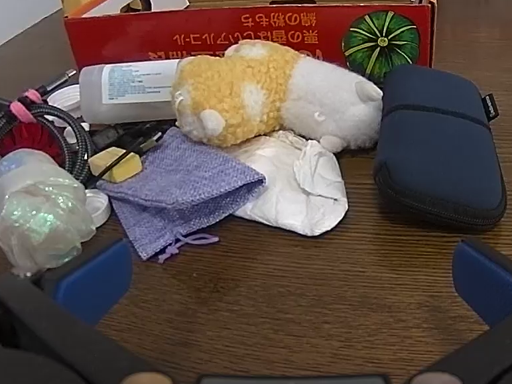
<question>Is a leftward move in the image the correct choice for getting from the yellow-and-white plush toy located at [265, 87] to the lilac woven drawstring pouch located at [188, 186]? Answer in JSON.</question>
<answer>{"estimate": "yes"}</answer>
<question>Suppose the image is rotated 180 degrees. Which of the yellow-and-white plush toy located at [265, 87] or the lilac woven drawstring pouch located at [188, 186] would end up nearer the top edge? Answer in JSON.</question>
<answer>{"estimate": "the lilac woven drawstring pouch"}</answer>
